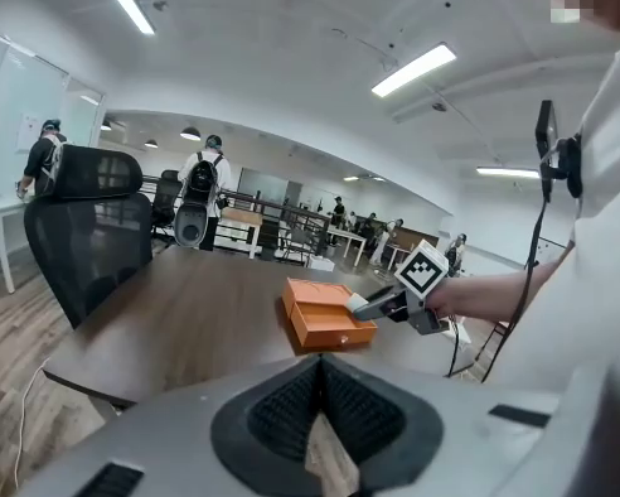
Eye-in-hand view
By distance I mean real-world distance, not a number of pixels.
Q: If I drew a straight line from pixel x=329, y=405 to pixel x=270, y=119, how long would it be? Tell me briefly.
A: Roughly 3813 millimetres in a straight line.
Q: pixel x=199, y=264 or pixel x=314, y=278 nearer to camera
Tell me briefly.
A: Pixel x=199, y=264 is closest.
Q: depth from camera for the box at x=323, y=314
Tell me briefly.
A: 628 millimetres, roughly.
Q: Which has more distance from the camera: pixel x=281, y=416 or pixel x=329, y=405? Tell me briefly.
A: I'd go with pixel x=329, y=405.
